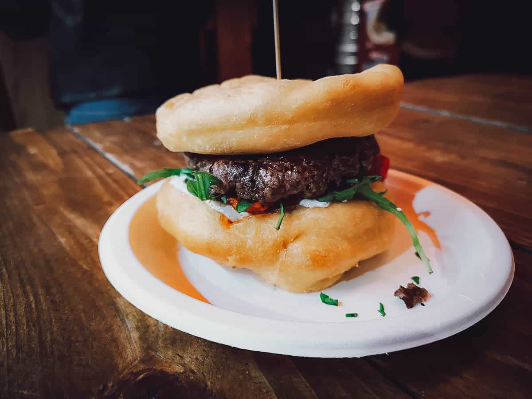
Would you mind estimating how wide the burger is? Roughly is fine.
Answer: 111 mm
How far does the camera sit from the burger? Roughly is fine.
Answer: 227 mm
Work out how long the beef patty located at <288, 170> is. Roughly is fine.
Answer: 84 mm
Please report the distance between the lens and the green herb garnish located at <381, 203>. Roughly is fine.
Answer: 245 mm
